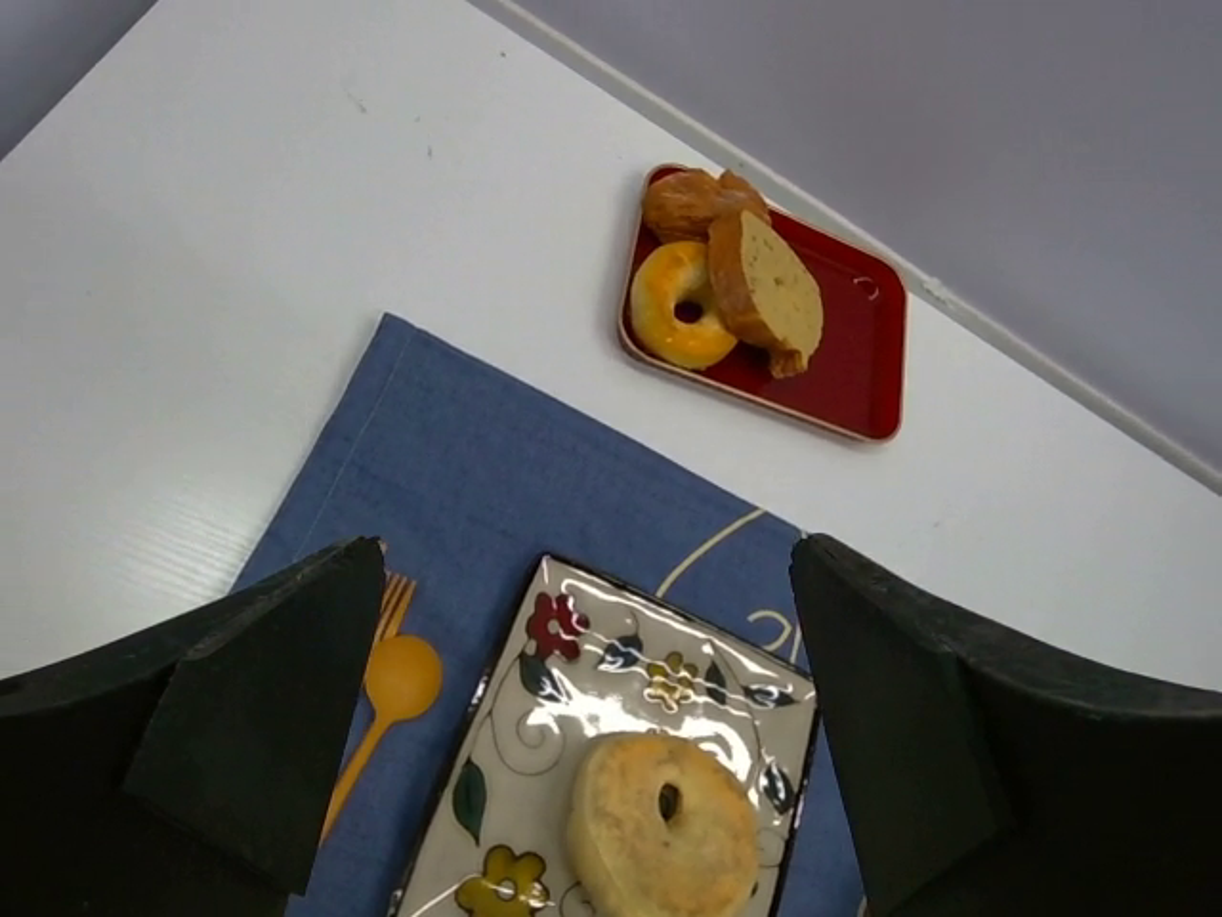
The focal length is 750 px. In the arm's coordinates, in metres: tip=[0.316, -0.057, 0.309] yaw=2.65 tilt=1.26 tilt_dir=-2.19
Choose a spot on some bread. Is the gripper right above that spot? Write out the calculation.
Bread: pixel (770, 304)
Spot straight below the gripper: (399, 668)
Offset right in the picture ≈ 0.215 m
Offset up in the picture ≈ 0.242 m
Picture right, in the arm's axes = (cos(yaw), sin(yaw)) = (cos(2.65), sin(2.65)) = (-0.882, 0.472)
Picture up, in the arm's axes = (-sin(yaw), cos(yaw)) = (-0.472, -0.882)
Move = offset right × picture right + offset up × picture up = 0.215 × (-0.882, 0.472) + 0.242 × (-0.472, -0.882) = (-0.304, -0.112) m
Target = tip + move = (0.316, -0.057) + (-0.304, -0.112) = (0.012, -0.169) m
Distance to move = √((-0.304)² + (-0.112)²) = 0.324 m
Lined up (within 0.02 m)? 0.324 ≥ 0.02, so no
